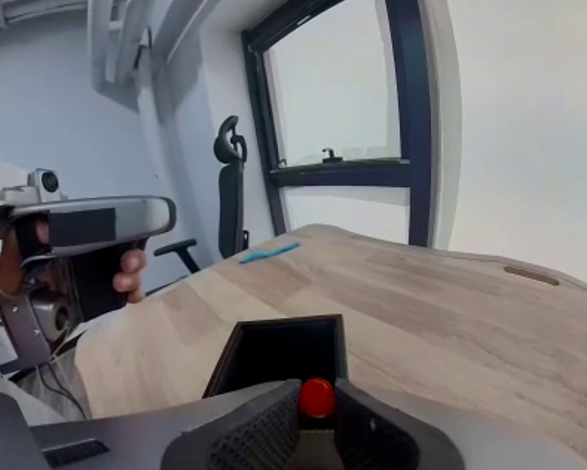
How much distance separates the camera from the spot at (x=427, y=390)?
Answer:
17 cm.
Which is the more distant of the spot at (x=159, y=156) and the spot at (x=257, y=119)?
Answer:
The spot at (x=159, y=156).
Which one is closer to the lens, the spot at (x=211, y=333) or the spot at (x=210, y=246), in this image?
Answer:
The spot at (x=211, y=333).
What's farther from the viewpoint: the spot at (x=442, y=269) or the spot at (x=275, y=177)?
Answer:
The spot at (x=275, y=177).
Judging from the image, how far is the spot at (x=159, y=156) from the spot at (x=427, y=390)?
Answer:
192 cm.
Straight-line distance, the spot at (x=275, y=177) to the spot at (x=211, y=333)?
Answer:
113 cm.
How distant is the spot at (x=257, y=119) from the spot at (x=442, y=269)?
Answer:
125 cm.
